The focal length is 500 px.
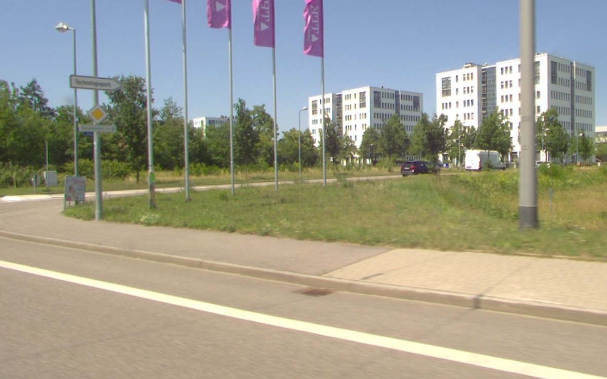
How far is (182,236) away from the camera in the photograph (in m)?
11.5

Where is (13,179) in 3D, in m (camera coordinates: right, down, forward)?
(-21.12, -0.82, 40.54)

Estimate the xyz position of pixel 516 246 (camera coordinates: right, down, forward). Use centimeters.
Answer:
(360, 93, 806)

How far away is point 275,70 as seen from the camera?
28.7 metres

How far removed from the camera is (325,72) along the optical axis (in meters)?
31.4

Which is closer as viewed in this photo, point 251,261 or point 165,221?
point 251,261

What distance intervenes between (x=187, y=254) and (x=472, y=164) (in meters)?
48.6

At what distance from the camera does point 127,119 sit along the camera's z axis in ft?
134

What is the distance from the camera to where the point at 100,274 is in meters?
8.16

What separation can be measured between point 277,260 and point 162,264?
2.00 meters

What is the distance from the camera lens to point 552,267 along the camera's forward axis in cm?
676

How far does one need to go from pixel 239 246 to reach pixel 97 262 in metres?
2.43

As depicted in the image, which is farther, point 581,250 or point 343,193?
point 343,193

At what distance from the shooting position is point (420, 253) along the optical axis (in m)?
8.43

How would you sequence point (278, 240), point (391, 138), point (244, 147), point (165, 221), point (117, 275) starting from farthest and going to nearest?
1. point (391, 138)
2. point (244, 147)
3. point (165, 221)
4. point (278, 240)
5. point (117, 275)

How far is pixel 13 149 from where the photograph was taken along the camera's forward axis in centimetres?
4465

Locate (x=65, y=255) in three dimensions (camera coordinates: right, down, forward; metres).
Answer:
(-4.43, 1.18, 10.26)

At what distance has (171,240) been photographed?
1105 cm

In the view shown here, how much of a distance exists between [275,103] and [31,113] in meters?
25.5

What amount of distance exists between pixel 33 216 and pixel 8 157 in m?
31.5

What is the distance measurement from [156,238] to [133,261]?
2186 millimetres

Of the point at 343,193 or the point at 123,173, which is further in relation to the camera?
the point at 123,173

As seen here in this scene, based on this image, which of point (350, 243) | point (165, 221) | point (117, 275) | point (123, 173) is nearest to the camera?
point (117, 275)
